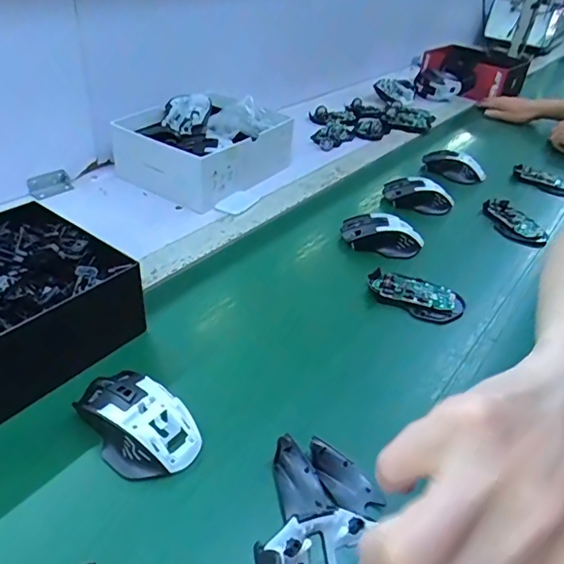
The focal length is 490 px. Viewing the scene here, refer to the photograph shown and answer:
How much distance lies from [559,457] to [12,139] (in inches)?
34.02

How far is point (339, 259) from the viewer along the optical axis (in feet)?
2.194

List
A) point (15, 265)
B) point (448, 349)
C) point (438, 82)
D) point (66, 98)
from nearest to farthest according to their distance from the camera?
point (15, 265) < point (448, 349) < point (66, 98) < point (438, 82)

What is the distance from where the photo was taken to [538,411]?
167 millimetres

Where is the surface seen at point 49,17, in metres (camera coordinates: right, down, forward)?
(-0.327, -0.372, 0.694)

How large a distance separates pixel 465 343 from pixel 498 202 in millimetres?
329

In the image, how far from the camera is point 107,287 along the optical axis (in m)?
0.465

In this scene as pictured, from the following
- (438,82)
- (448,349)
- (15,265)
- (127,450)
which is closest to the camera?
(127,450)

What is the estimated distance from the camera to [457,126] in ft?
3.624

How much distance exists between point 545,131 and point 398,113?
1.065 ft

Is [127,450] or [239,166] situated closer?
[127,450]

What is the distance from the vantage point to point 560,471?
0.151 m

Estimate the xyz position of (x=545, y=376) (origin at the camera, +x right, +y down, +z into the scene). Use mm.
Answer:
(97, 35, 181)

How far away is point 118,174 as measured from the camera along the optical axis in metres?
0.804

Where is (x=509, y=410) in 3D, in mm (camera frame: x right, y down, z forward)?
(75, 42, 162)

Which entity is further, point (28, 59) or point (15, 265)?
point (28, 59)

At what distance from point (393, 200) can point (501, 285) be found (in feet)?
0.704

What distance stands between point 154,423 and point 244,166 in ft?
1.516

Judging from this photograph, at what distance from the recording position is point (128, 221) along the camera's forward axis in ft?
2.295

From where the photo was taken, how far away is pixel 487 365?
0.530 meters

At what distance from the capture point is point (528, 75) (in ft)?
4.744

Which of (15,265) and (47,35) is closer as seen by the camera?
(15,265)

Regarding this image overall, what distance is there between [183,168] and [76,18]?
25.2cm
